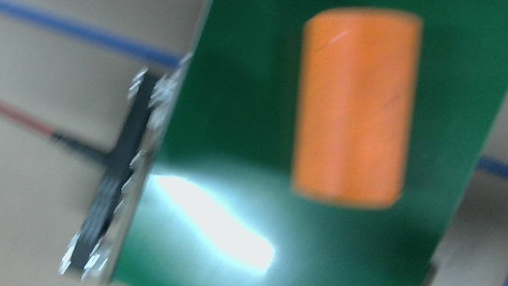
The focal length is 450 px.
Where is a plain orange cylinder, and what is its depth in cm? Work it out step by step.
Location: (360, 57)
Endpoints: (298, 100), (411, 112)
Apparent size = sqrt((411 - 298)^2 + (112 - 100)^2) = 114 px
True size: about 5.3 cm
Distance from the camera = focal length * true size / apparent size = 450 * 5.3 / 114 = 20.9 cm
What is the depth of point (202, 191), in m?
0.229
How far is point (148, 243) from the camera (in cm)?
23.4
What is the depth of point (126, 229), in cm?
23.4
